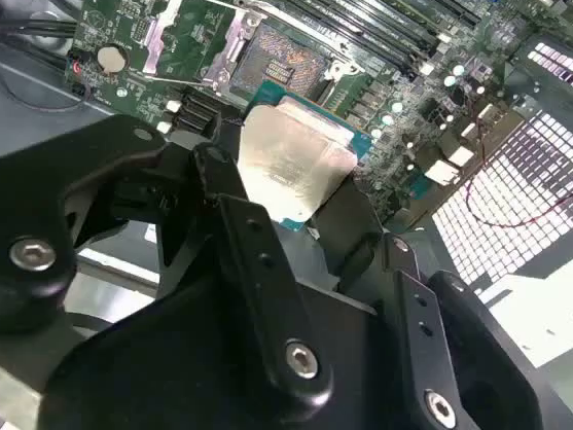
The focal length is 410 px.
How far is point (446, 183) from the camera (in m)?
0.33
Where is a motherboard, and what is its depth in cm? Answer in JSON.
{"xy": [398, 33], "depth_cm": 28.5}
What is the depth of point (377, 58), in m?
0.30
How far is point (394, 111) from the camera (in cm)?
31.5
